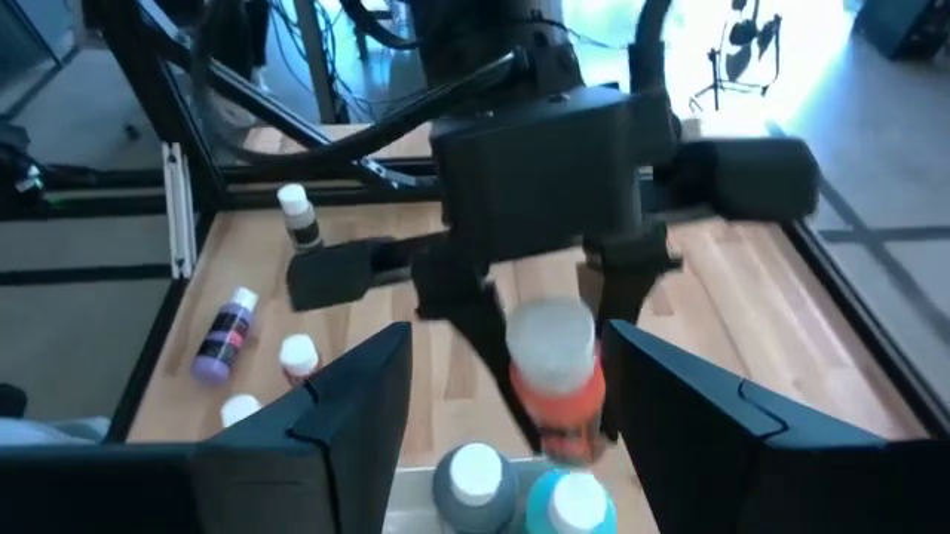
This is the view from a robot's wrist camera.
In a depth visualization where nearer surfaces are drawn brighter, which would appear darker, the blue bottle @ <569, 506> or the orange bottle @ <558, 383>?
the blue bottle

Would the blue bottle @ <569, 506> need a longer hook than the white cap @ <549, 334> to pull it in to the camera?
yes

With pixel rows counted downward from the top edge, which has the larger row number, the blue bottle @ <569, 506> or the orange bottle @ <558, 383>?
the blue bottle

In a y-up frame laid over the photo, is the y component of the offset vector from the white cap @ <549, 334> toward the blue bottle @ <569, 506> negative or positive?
negative

